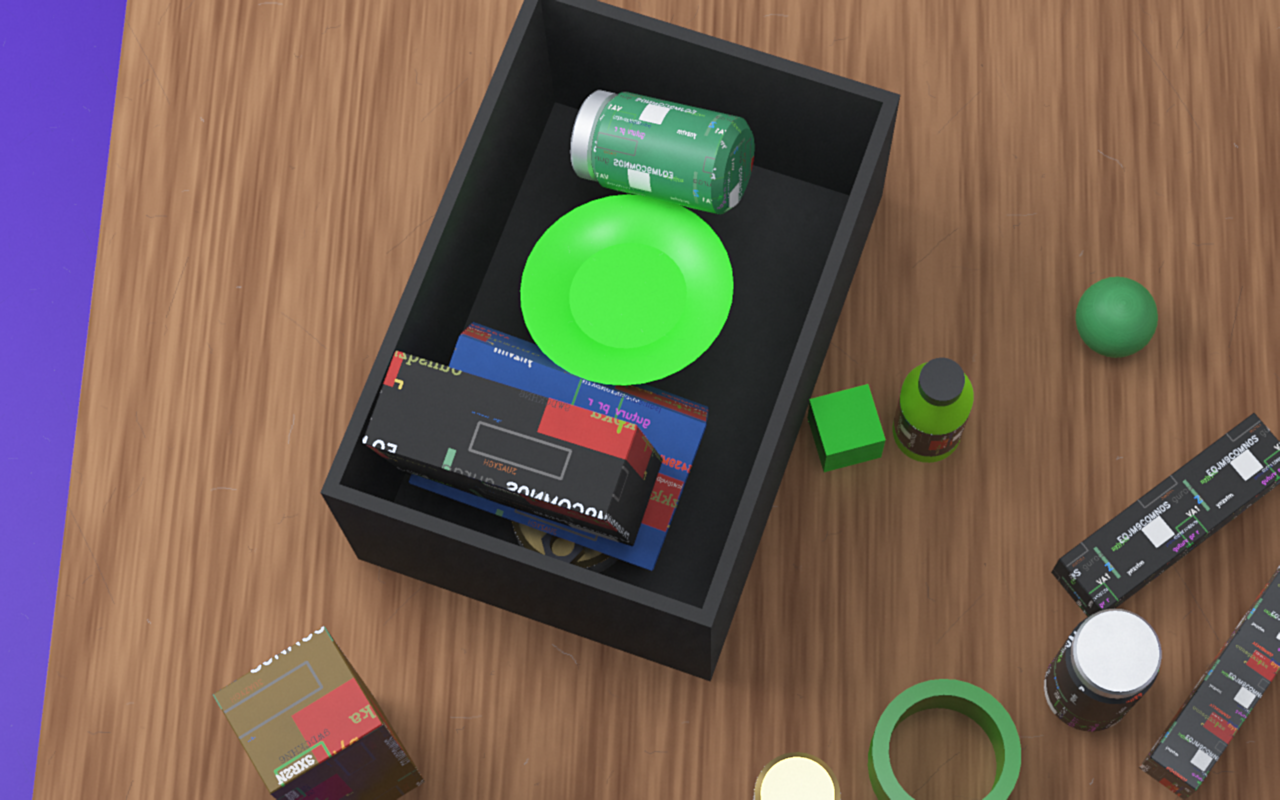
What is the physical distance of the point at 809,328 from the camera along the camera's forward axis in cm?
150.5

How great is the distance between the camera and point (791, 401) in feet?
4.888

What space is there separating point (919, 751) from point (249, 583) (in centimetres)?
47.5

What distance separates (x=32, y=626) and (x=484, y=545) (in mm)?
991

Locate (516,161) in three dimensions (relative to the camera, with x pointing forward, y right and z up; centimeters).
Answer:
(167.9, -8.8, 17.0)

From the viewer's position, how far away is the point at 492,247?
5.559 ft

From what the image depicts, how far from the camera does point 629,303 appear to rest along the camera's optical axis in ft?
5.111

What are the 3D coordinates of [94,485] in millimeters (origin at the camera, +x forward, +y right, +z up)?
(1663, -385, -60)

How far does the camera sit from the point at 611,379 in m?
1.525

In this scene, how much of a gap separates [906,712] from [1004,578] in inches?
4.99

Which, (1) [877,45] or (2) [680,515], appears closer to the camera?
(2) [680,515]

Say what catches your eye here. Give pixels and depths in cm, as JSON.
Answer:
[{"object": "box", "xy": [1172, 518], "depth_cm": 159.4}, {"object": "jar", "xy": [1102, 669], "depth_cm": 147.8}]

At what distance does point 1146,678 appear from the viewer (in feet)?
4.840

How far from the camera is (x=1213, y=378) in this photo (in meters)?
1.665

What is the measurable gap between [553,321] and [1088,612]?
0.416 metres

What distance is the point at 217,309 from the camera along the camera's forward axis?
170.2cm

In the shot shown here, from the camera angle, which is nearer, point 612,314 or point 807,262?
point 612,314

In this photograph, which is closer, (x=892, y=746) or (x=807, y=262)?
(x=892, y=746)
